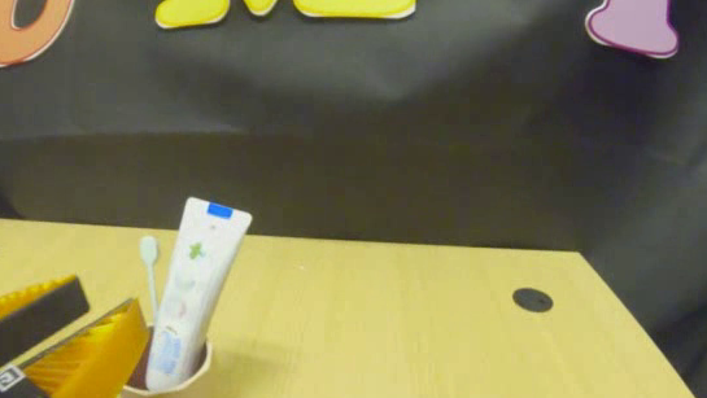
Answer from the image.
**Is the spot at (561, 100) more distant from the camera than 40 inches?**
no

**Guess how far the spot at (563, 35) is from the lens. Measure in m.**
about 0.444 metres

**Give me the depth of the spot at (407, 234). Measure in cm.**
about 58.9 centimetres

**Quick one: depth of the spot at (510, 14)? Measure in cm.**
about 44.8 centimetres

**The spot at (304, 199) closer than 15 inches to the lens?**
no

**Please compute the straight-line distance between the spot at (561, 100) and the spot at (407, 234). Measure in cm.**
about 30.1 centimetres

